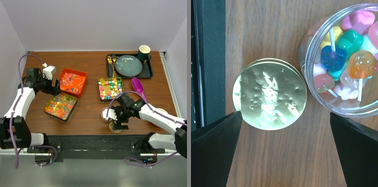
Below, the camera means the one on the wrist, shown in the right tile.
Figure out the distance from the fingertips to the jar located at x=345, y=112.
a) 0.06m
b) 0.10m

a

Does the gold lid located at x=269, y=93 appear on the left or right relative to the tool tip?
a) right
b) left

b

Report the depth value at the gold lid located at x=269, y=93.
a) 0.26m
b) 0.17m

b

